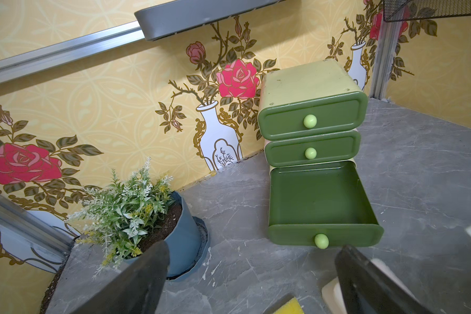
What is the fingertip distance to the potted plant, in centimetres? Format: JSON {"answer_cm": 26.1}
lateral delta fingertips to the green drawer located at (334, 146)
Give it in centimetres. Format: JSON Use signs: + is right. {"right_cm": 17.1}
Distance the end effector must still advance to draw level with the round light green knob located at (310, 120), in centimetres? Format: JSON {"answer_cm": 25.6}
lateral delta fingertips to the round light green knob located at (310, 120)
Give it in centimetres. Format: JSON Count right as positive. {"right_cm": 11.3}
